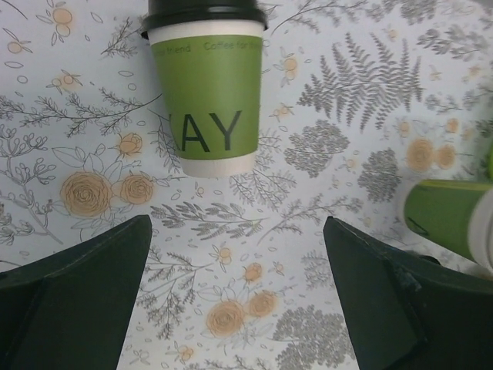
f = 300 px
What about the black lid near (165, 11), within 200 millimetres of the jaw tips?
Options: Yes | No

Yes

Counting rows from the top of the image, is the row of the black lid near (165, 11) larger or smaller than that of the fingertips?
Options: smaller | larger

smaller

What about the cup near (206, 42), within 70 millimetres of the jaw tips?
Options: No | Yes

No

